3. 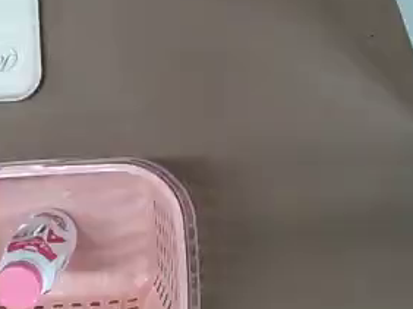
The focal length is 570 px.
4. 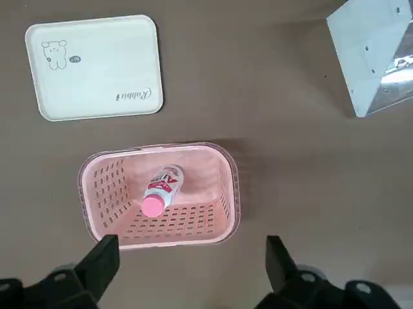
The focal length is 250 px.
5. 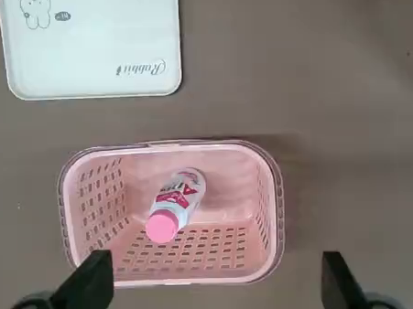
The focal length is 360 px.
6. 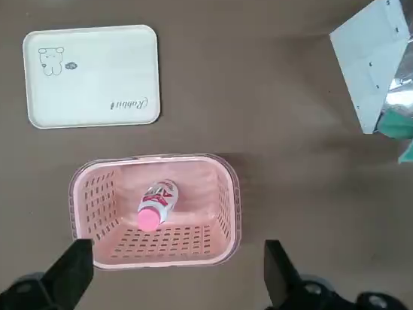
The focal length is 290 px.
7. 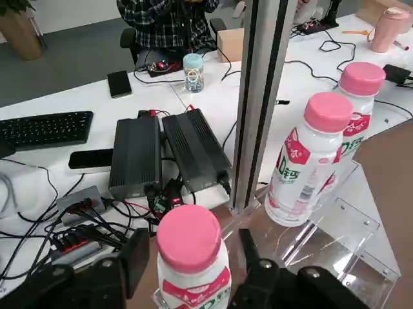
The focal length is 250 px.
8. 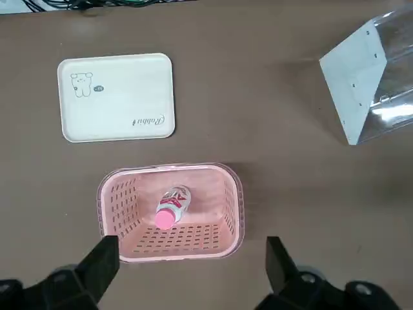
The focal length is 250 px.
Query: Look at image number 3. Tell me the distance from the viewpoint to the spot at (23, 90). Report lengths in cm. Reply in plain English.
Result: Relative to the camera, the spot at (23, 90) sits at a depth of 63.9 centimetres.
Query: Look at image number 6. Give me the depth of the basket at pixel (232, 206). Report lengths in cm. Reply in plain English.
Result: The scene depth at the basket at pixel (232, 206) is 50.2 centimetres.
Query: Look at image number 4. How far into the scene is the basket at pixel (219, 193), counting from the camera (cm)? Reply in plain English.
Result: The camera sees the basket at pixel (219, 193) at a depth of 62.8 centimetres.
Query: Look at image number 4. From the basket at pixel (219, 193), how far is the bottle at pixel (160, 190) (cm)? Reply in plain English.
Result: Between the basket at pixel (219, 193) and the bottle at pixel (160, 190), the distance is 20.2 centimetres.
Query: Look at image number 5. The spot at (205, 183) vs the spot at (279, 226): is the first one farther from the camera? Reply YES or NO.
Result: YES
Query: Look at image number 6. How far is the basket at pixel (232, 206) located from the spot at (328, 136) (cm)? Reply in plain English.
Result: The segment joining the basket at pixel (232, 206) and the spot at (328, 136) has a length of 31.5 centimetres.
